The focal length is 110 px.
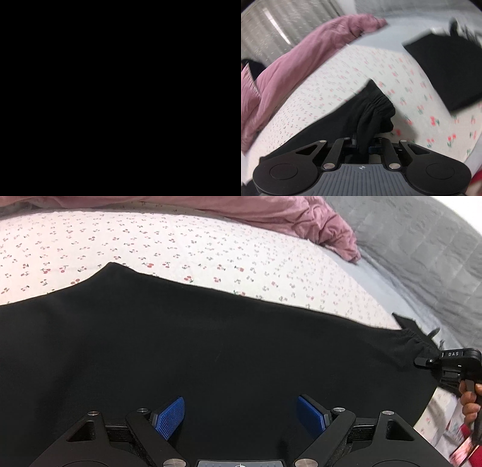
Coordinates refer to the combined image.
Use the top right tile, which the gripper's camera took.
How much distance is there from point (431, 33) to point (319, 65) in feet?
2.120

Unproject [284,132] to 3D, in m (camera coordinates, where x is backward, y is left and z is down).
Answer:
(-0.350, 0.311, 0.107)

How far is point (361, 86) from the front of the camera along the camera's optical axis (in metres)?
0.292

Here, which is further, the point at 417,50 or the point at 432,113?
the point at 417,50

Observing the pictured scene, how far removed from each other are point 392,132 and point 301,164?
0.458ft

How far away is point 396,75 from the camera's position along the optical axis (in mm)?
254

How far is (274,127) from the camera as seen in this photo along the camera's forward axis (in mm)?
458

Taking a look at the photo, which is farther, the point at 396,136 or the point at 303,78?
the point at 303,78

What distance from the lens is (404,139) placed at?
6.07 inches

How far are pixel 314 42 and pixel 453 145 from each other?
795 mm

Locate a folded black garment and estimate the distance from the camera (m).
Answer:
(451, 68), 0.162 m

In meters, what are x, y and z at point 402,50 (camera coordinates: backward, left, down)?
(-0.324, -0.130, -0.185)

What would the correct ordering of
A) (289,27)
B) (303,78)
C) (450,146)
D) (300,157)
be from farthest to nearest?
(289,27)
(303,78)
(450,146)
(300,157)

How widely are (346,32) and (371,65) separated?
477 millimetres

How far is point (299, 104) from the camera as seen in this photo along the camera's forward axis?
426 millimetres

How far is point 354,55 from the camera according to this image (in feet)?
1.559

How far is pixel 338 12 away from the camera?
168.6 cm

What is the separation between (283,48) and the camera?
5.306ft
